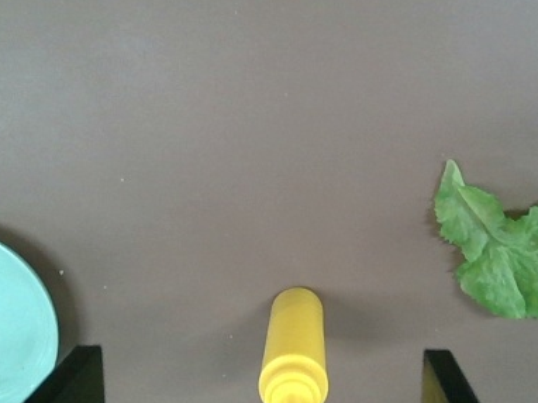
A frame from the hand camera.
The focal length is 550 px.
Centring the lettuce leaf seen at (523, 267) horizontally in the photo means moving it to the left.
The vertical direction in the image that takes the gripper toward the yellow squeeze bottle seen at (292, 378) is down.
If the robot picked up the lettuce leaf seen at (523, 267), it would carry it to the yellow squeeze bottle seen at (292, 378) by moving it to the left in the frame.
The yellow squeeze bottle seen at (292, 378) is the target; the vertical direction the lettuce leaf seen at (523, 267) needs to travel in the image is down.
